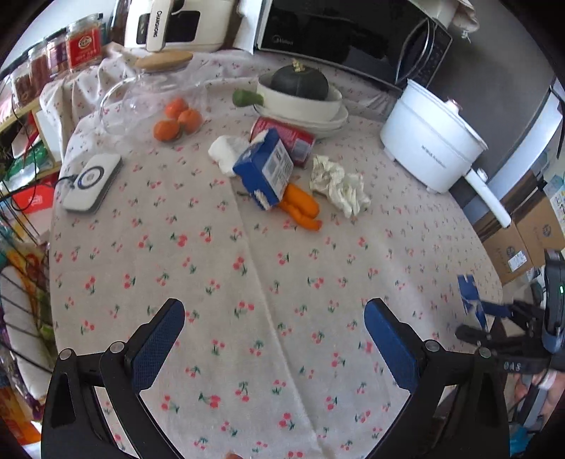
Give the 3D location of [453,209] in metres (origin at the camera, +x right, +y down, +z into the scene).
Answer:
(0.416, -0.068, 0.380)

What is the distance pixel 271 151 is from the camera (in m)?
0.218

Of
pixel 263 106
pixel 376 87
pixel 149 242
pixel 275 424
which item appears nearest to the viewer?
pixel 275 424

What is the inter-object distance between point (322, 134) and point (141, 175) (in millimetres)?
276

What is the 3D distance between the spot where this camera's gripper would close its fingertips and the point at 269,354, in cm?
7.1

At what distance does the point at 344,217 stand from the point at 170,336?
0.235 m

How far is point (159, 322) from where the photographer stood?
8.1cm

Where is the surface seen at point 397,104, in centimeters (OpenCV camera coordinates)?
(25.9, -28.7, 34.6)

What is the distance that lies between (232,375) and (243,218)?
0.509ft

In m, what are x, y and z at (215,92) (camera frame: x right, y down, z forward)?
(-0.116, -0.277, 0.333)

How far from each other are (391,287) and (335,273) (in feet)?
0.253

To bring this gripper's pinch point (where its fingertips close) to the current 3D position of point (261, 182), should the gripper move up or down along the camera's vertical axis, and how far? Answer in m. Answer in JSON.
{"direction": "up", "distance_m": 0.088}

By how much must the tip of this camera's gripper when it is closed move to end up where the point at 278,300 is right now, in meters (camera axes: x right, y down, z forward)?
(0.002, 0.022, 0.060)

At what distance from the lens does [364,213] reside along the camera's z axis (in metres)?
0.273

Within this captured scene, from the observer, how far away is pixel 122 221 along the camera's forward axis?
188 mm

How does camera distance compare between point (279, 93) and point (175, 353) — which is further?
point (279, 93)

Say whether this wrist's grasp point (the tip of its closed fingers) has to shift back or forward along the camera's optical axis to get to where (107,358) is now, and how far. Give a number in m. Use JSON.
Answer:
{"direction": "back", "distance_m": 0.077}

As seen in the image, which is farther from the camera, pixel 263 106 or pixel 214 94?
pixel 214 94

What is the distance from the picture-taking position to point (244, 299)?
183 millimetres

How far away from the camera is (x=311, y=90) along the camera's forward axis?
0.284m

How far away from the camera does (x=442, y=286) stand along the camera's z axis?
0.237 metres

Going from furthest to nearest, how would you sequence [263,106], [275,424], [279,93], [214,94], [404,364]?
[214,94] > [263,106] > [279,93] > [275,424] > [404,364]

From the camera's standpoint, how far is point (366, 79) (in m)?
0.396

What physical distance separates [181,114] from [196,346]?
30.8 cm

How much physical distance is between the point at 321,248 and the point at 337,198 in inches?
2.34

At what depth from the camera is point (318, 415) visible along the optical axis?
0.139 m

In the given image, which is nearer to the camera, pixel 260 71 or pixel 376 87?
pixel 260 71
